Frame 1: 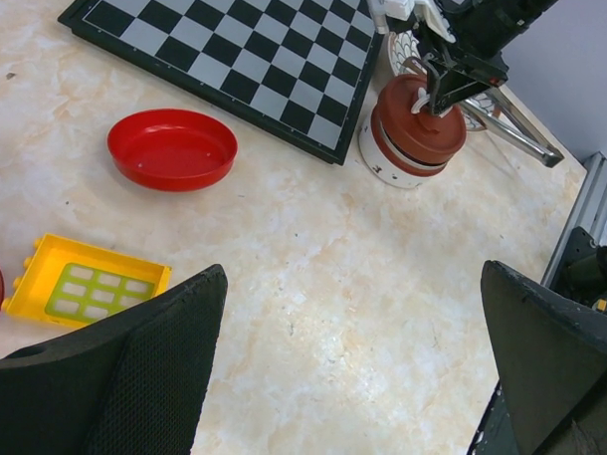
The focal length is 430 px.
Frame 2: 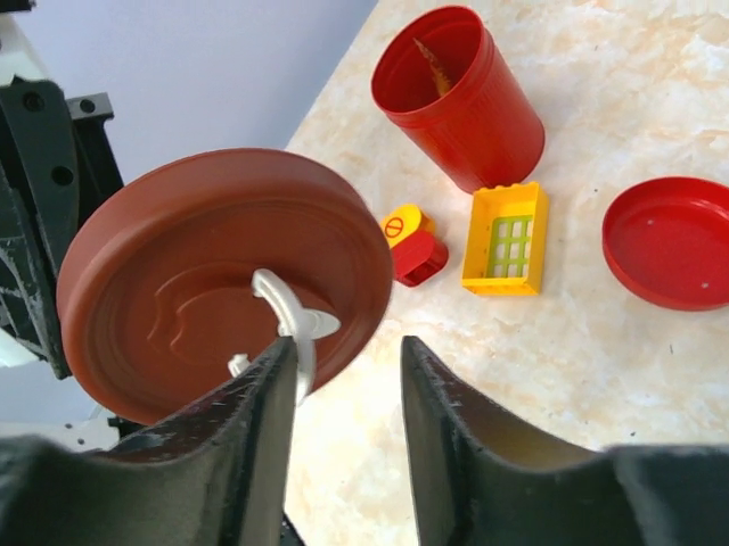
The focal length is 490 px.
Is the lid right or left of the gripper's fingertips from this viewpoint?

left

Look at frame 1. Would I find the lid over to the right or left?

right

